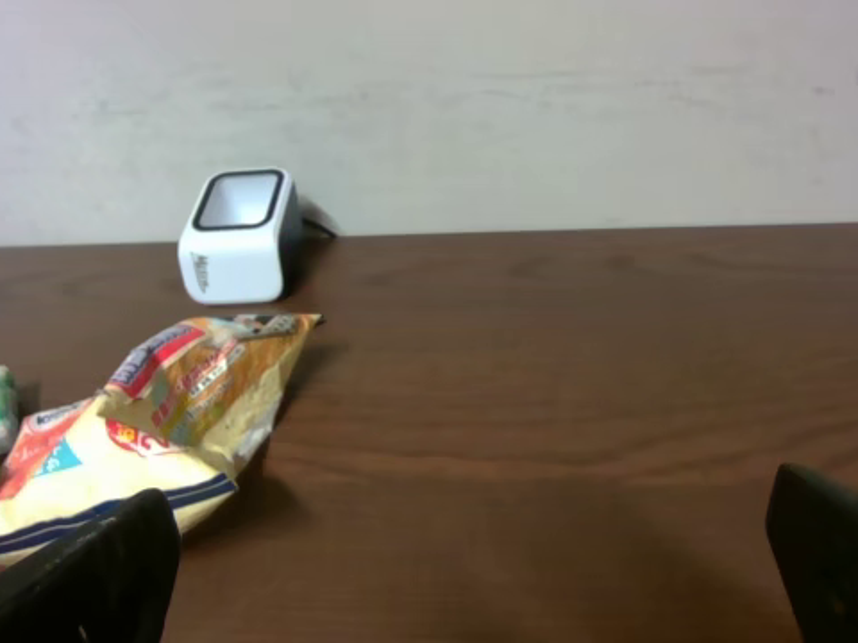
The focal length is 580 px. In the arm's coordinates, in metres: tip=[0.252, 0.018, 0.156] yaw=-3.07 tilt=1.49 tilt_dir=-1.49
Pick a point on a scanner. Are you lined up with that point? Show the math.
Scanner: pixel (240, 234)
Spot straight below the gripper: below the image
Error right in the image ≈ -0.193 m
Error up in the image ≈ 0.395 m
Image right, in the arm's axes = (cos(yaw), sin(yaw)) = (cos(-3.07), sin(-3.07)) = (-0.997, -0.072)
Image up, in the arm's axes = (-sin(yaw), cos(yaw)) = (0.072, -0.997)
Move = error right · image right + error up · image up = -0.193 · (-0.997, -0.072) + 0.395 · (0.072, -0.997) = (0.221, -0.380) m
New position = tip + move = (0.252, 0.018) + (0.221, -0.380) = (0.473, -0.362) m
Distance to move = √(0.221² + (-0.380)²) = 0.440 m
Lined up (within 0.02 m)? 0.440 ≥ 0.02, so no
